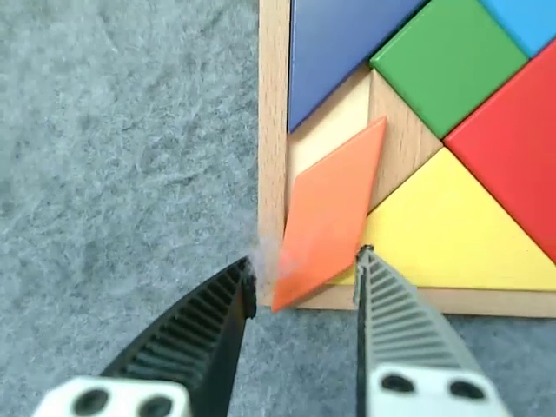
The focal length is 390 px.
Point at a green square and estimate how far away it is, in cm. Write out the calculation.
Pixel: (447, 57)
Edges: (412, 19), (485, 100)
Size in the image = sqrt((485 - 412)^2 + (100 - 19)^2) = 109 px
Real size ≈ 3.5 cm
Distance from the camera = focal length * real size / size in the image = 390 * 3.5 / 109 = 12.5 cm
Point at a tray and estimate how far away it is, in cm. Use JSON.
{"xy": [272, 104], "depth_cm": 13.4}
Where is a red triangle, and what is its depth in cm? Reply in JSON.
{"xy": [512, 174], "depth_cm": 12.9}
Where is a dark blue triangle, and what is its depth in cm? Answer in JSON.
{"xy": [340, 44], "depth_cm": 12.9}
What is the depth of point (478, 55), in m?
0.124
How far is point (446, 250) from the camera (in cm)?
13.6
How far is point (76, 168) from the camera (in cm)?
15.0
